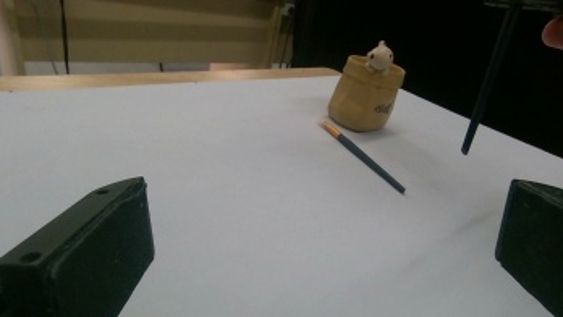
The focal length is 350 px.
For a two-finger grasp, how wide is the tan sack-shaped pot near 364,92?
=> roughly 0.071 metres
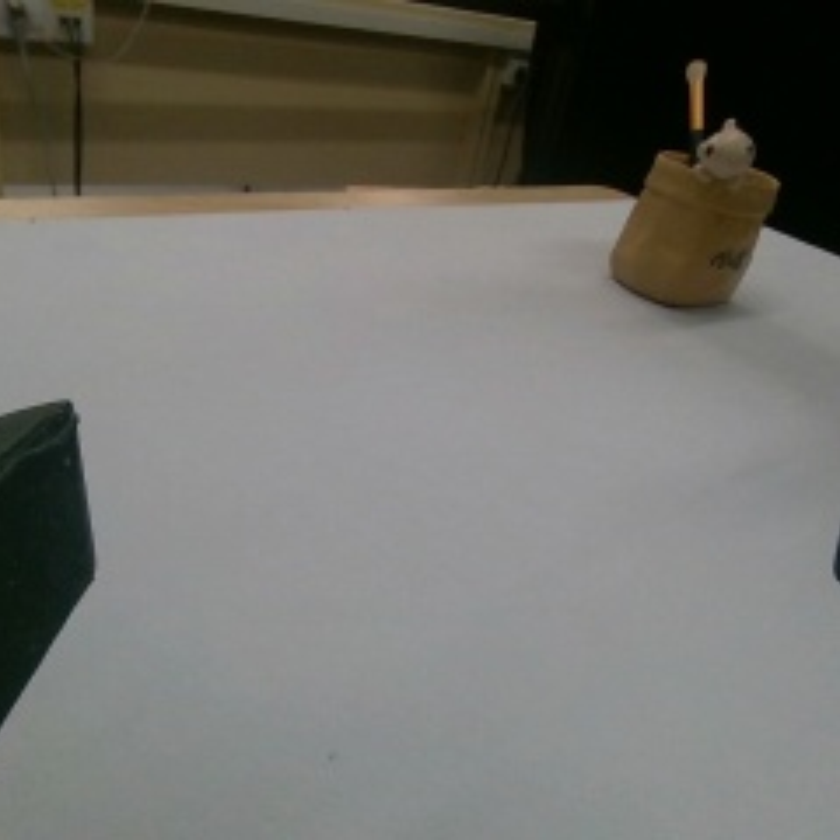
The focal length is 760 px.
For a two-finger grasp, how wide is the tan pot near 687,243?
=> roughly 0.075 metres
